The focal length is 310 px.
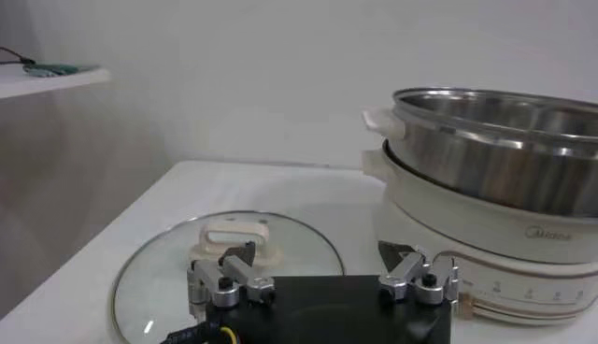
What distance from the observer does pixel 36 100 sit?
2.337 ft

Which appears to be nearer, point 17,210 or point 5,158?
point 5,158

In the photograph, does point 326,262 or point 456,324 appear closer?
point 456,324

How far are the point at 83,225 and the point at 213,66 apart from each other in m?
0.591

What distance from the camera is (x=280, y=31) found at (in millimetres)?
633

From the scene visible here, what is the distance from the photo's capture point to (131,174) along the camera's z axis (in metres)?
0.781

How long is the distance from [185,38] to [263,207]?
15.72 inches

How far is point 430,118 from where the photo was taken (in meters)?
0.313

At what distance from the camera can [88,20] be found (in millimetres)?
642

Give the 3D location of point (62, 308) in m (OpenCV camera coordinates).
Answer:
(-0.268, 0.148, 0.339)

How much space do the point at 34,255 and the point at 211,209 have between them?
741 millimetres

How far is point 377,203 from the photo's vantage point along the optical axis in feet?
1.939

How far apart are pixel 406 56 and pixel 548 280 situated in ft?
1.607

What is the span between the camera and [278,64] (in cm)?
65.9

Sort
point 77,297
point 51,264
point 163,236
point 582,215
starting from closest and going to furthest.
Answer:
point 582,215 < point 77,297 < point 163,236 < point 51,264

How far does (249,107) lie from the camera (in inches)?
27.60

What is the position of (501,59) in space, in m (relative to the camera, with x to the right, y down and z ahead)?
(0.417, -0.242, 0.636)
